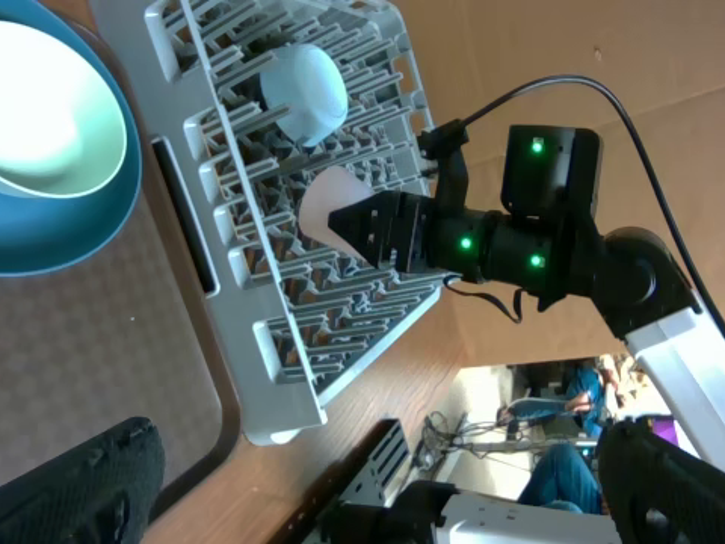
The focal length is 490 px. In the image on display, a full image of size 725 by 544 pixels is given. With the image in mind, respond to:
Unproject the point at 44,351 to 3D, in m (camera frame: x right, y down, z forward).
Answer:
(-0.229, 0.057, 0.359)

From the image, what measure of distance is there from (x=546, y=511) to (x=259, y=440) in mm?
287

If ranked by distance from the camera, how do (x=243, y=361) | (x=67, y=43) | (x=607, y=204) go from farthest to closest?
(x=607, y=204) → (x=243, y=361) → (x=67, y=43)

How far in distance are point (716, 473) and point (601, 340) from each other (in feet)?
3.158

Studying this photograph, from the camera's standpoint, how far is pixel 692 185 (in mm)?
753

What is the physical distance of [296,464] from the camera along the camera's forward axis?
55.8 centimetres

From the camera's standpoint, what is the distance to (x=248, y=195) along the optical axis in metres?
0.425

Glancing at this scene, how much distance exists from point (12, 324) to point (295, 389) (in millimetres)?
225

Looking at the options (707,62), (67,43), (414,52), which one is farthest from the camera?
(414,52)

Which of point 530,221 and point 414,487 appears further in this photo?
point 414,487

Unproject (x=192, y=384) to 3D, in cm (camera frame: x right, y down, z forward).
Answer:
(-15.6, 10.4, 45.7)

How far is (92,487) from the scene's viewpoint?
7.6 centimetres

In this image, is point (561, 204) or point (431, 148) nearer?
point (561, 204)

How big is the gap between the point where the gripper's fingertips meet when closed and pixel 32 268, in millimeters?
320

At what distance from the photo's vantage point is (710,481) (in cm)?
6.7

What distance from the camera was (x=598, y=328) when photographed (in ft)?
3.042

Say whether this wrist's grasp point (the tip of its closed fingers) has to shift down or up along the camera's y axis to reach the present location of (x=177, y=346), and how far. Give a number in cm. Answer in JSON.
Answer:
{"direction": "down", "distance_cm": 3.4}

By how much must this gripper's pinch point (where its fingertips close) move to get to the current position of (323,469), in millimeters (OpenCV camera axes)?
(-49, 206, 501)

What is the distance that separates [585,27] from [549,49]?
6.0cm

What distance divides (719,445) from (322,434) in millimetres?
413

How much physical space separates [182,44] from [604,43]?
65.5 cm

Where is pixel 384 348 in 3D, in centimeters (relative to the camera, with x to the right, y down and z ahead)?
(3.2, 10.9, 69.9)

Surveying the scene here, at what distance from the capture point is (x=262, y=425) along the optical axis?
48.9 cm

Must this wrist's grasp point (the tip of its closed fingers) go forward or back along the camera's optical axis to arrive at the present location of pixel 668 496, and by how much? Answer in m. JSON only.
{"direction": "back", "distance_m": 0.020}

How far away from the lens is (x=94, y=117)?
38.5cm

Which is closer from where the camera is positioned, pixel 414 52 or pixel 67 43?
pixel 67 43

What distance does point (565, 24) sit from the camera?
0.774 metres
